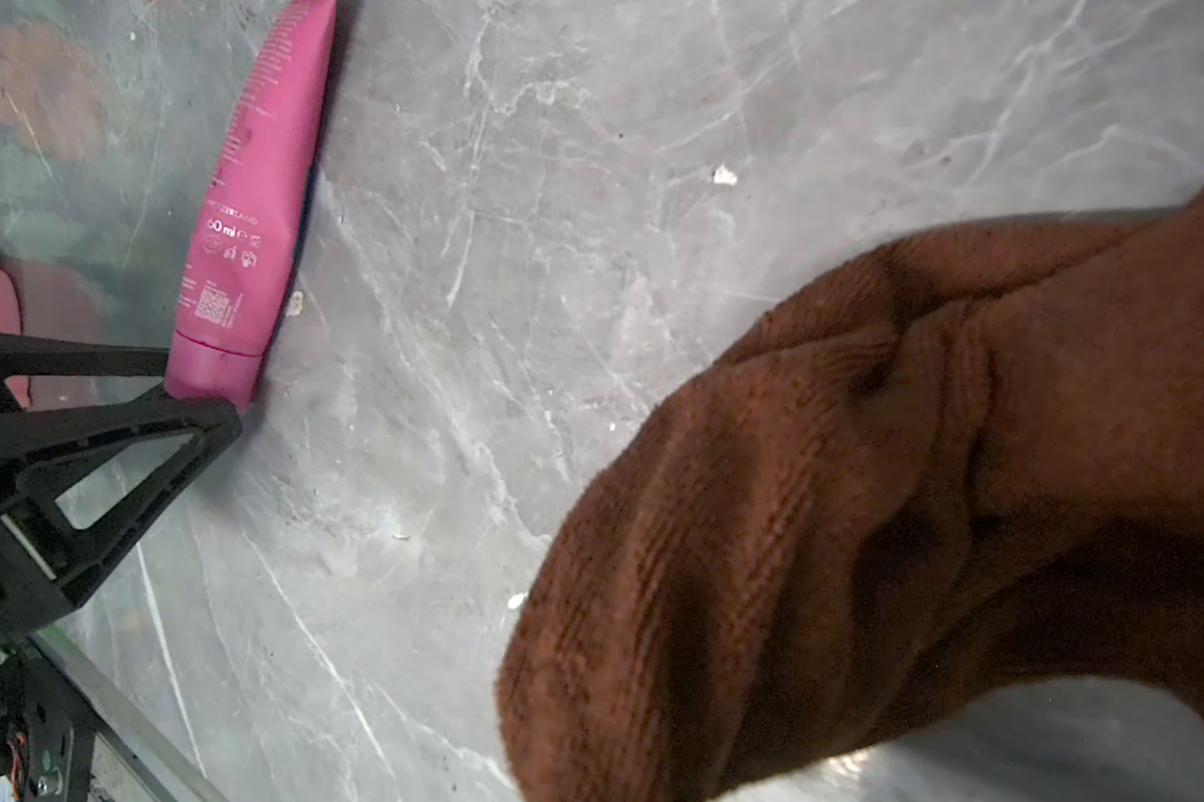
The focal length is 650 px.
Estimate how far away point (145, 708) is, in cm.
31.3
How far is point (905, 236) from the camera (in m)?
0.127
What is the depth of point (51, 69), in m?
0.410
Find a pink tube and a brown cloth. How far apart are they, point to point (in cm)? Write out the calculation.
Pink tube: pixel (244, 247), depth ≈ 23.8 cm
Brown cloth: pixel (1137, 451), depth ≈ 9.3 cm
Difference across the image ≈ 22.2 cm
Depth difference = 23.8 − 9.3 = 14.5 cm
Total distance = √(difference across the image² + depth difference²) = √(22.2² + 14.5²) = 26.5 cm
